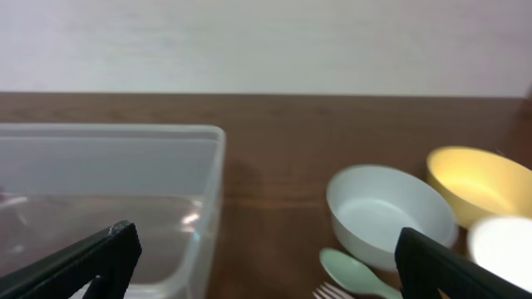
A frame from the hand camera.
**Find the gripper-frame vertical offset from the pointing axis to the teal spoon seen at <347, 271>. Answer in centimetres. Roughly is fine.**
Down by 14 centimetres

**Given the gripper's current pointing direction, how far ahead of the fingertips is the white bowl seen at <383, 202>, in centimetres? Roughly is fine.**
20 centimetres

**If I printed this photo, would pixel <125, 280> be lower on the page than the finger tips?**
Yes

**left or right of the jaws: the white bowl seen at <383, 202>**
Right

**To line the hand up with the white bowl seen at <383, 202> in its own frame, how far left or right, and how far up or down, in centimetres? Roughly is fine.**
Right by 15 centimetres, then down by 12 centimetres

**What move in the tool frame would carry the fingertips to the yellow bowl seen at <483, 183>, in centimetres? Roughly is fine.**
Right by 28 centimetres, then down by 11 centimetres, then forward by 23 centimetres

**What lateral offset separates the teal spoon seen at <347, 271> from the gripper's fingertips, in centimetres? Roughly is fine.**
Right by 8 centimetres

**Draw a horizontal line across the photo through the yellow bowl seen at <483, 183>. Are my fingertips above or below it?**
Below

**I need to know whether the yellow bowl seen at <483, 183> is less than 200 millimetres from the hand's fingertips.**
No

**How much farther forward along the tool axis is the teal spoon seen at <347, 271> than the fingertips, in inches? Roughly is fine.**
4 inches

